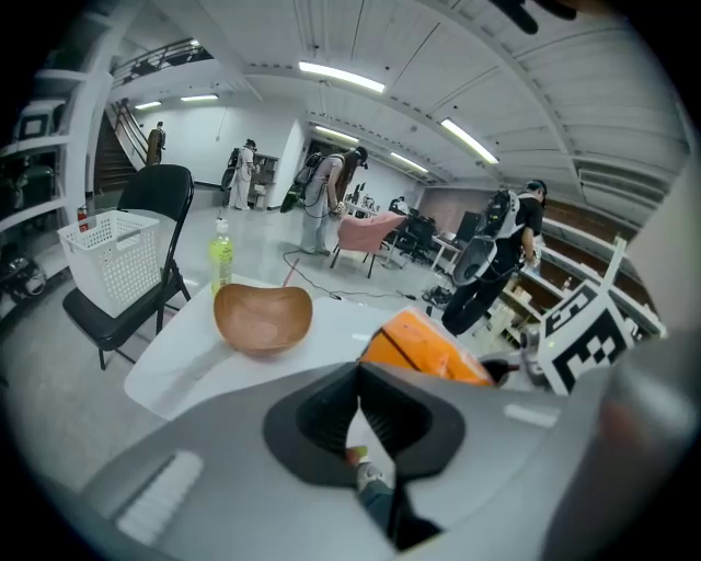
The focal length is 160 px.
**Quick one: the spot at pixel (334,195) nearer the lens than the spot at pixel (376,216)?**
Yes

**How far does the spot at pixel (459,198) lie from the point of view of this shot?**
Maybe 4.16 m.

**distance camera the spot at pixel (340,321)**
0.54 m, roughly.

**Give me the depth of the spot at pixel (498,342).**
Roughly 1.70 m.

